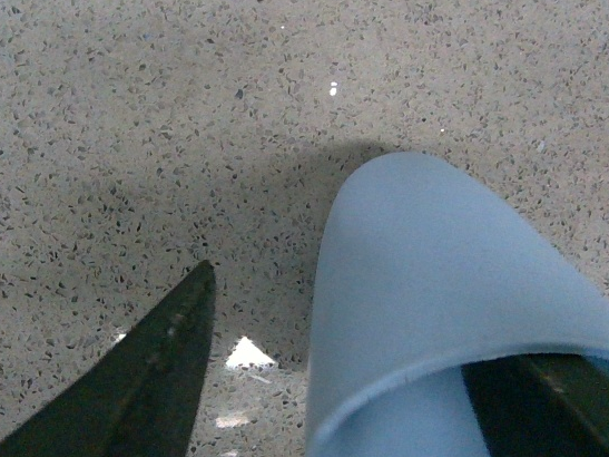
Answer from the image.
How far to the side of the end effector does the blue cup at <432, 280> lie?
1.8 cm right or so.
